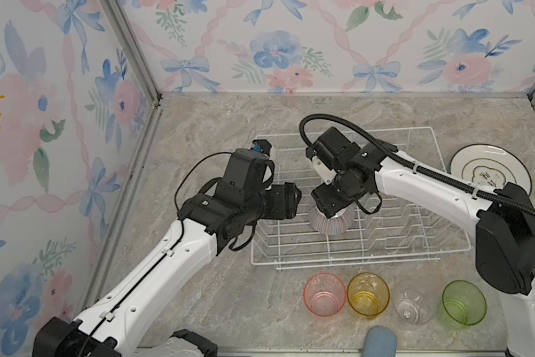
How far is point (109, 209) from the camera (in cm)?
103.1
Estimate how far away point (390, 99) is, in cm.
122.8
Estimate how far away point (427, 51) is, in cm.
114.4
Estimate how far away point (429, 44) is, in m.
1.13
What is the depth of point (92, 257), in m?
0.95
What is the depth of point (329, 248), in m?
0.91
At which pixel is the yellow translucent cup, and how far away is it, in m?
(368, 293), 0.849 m
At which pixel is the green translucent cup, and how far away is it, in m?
(463, 304), 0.837 m
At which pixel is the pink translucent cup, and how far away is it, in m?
(324, 294), 0.853 m
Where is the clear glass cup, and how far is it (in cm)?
(416, 305), 83.4 cm
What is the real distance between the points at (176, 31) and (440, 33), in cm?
72.6
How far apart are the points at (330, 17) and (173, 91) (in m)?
0.55
